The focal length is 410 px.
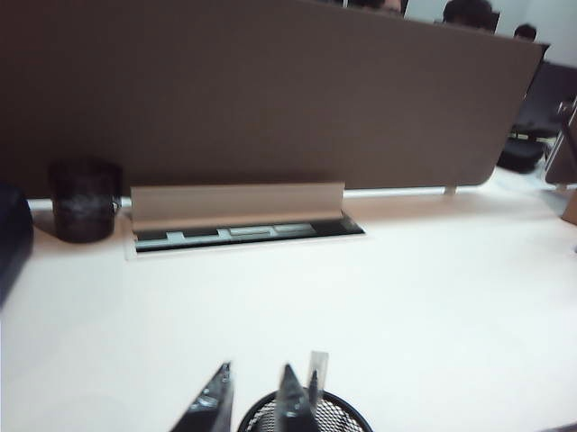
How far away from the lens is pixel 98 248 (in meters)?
0.554

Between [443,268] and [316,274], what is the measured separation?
0.217m

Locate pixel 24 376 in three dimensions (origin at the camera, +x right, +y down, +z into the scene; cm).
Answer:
(-24.3, 14.3, 36.6)

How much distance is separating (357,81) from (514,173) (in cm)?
73.1

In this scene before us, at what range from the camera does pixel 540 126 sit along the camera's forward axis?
1399 mm

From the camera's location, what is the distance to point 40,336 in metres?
0.410

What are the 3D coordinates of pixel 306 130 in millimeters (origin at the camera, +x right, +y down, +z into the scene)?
(19, -151, 707)

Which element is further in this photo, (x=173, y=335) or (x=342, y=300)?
(x=342, y=300)

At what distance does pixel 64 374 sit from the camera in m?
0.375

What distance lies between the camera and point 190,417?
0.078 meters

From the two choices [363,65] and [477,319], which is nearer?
[477,319]

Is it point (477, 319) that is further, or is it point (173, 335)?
point (477, 319)

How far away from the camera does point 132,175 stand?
62.8 centimetres

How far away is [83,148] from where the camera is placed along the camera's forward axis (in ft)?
1.902

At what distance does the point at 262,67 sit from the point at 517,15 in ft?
12.826

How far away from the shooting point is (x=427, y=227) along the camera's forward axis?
780mm

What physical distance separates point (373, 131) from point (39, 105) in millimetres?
532

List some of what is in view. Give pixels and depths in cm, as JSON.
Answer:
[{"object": "small dark cup", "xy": [84, 199], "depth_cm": 53.8}]
